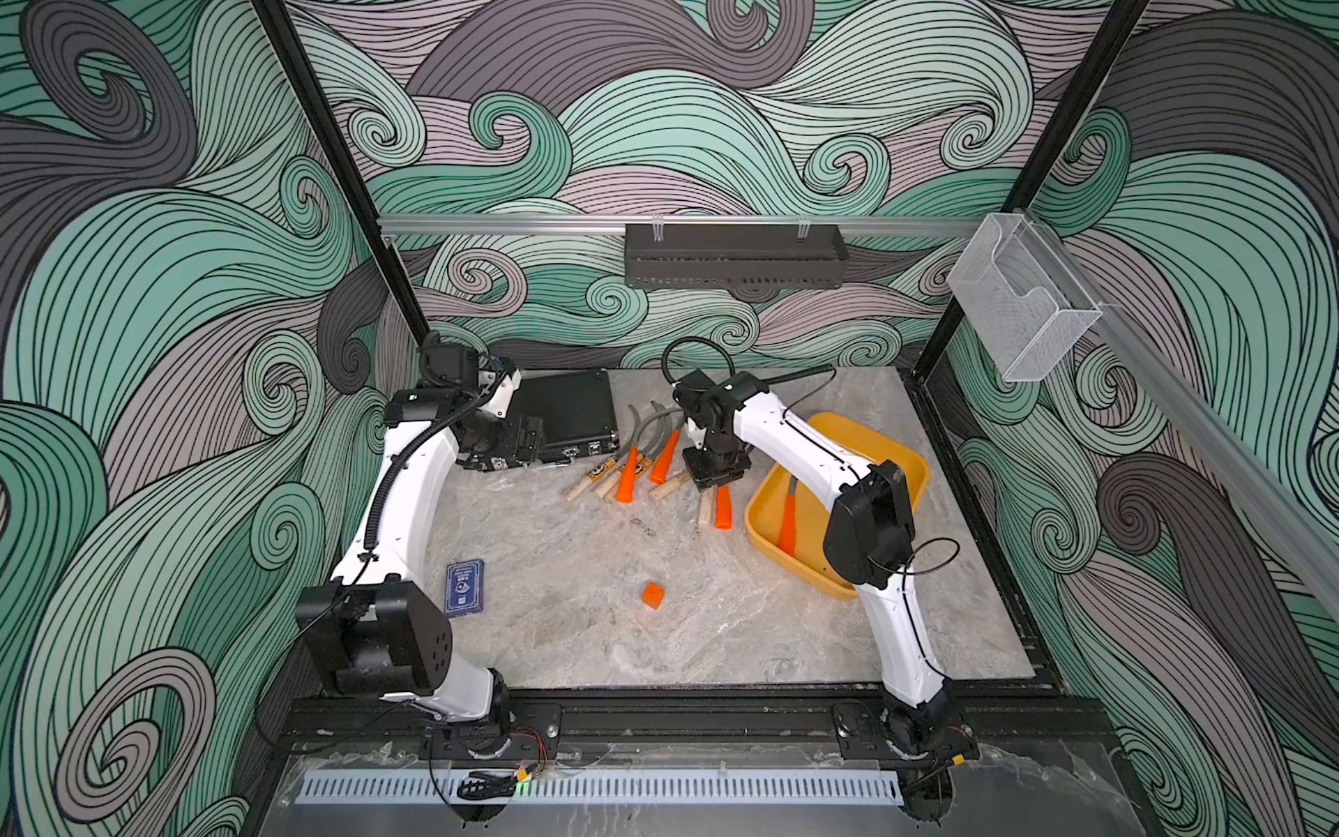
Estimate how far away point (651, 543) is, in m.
0.952
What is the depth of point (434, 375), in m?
0.622
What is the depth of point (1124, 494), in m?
0.746
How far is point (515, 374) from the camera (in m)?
0.771
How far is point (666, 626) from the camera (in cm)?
85.1
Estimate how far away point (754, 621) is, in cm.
86.0
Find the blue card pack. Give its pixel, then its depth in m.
(464, 579), 0.882 m
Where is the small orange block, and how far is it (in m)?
(651, 596), 0.860 m
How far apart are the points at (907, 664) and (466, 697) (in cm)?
53.2
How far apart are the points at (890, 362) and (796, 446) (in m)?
0.793
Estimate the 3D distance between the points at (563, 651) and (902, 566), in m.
0.540
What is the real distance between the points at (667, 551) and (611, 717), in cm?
28.1
